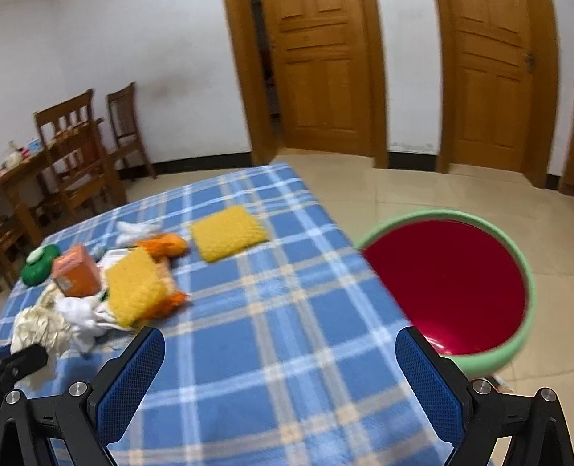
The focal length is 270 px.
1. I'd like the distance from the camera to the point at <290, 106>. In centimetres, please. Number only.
209
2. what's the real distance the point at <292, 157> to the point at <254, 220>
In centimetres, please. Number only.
191
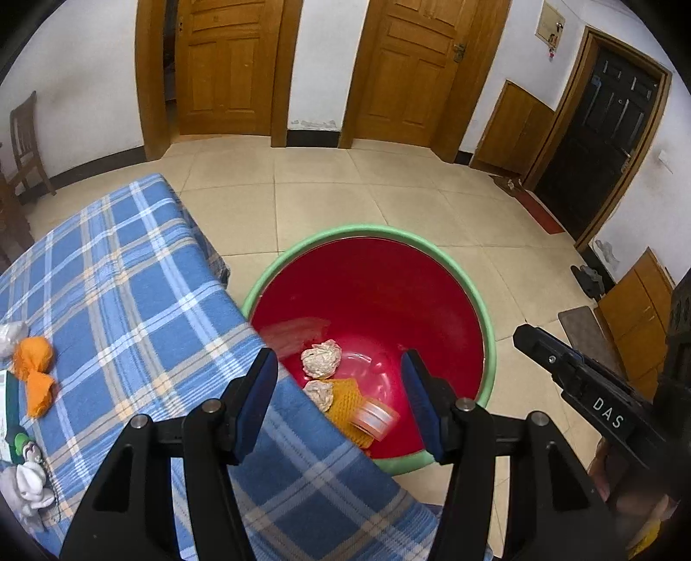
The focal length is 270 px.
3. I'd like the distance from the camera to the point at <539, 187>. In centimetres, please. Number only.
193
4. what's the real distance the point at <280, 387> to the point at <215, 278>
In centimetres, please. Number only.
10
